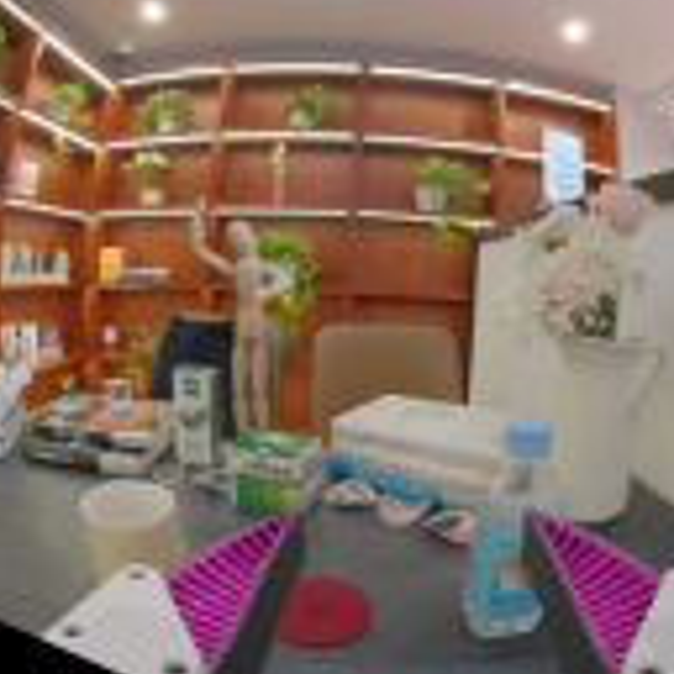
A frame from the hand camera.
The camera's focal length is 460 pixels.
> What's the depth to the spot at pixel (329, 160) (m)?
Approx. 2.41 m
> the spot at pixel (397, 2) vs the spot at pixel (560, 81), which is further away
The spot at pixel (560, 81)
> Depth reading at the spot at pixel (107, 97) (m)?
Approx. 2.28 m
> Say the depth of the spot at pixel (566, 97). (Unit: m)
Approx. 2.18 m
